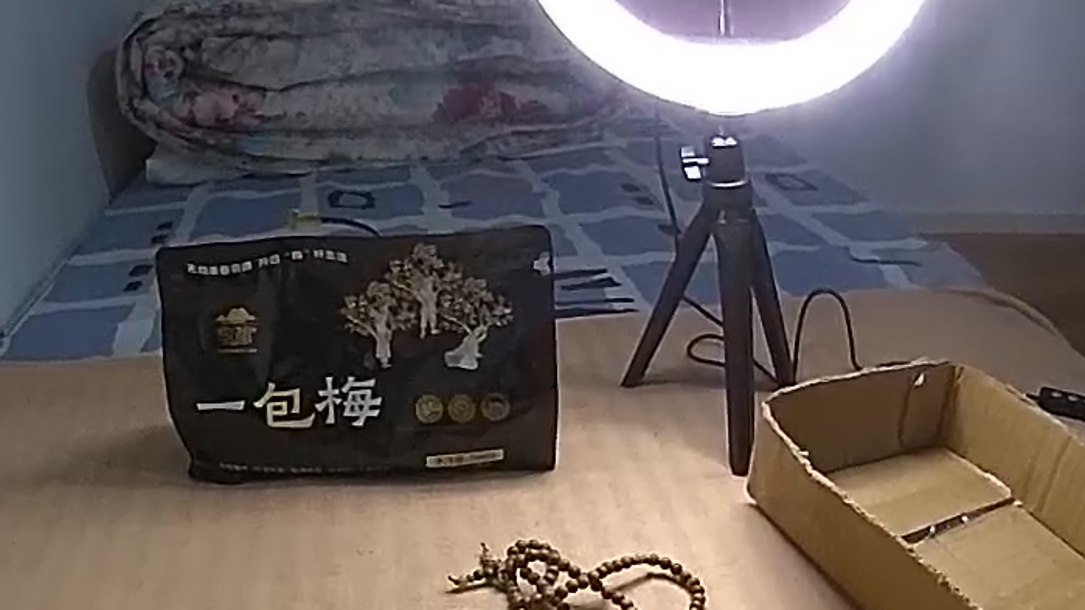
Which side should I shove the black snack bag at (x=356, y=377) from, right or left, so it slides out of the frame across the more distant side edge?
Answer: left
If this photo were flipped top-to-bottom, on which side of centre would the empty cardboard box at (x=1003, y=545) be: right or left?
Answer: right
